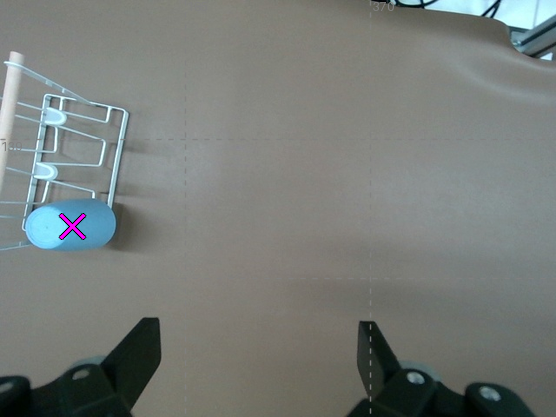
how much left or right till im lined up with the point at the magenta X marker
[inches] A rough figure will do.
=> 10 to the left
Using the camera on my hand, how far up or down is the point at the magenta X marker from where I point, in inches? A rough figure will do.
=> 1 up
